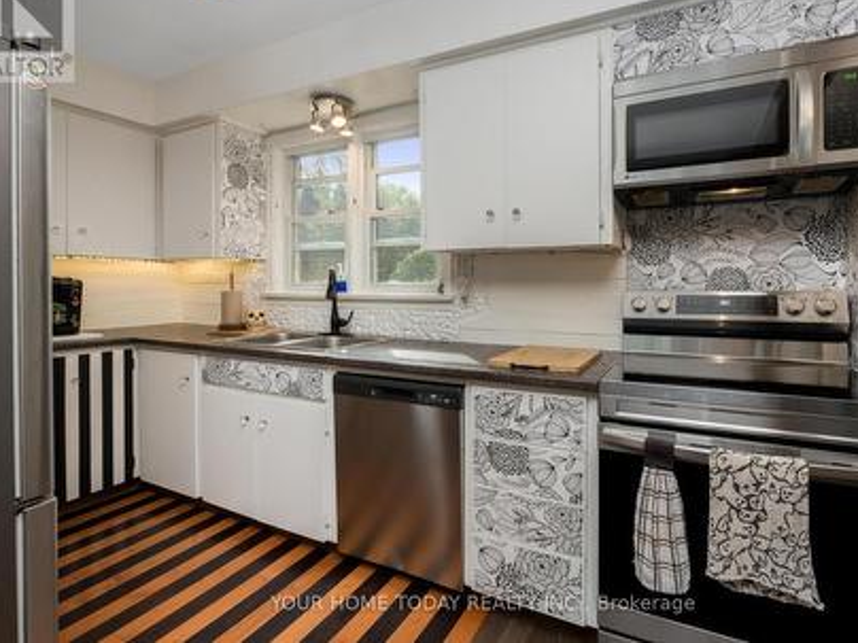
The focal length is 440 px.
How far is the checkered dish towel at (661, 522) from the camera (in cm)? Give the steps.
Edges: (662, 468), (661, 593)
Physical span ~ 35.8 cm
Apparent span = sqrt((662 - 661)**2 + (593 - 468)**2) = 125 px
Distance = focal length * physical span / apparent span = 440 * 35.8 / 125 = 126.0 cm
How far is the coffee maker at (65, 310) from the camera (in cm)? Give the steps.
Edges: (66, 276), (66, 335)
Physical span ~ 33.3 cm
Apparent span = 335 - 276 = 59 px
Distance = focal length * physical span / apparent span = 440 * 33.3 / 59 = 248.3 cm
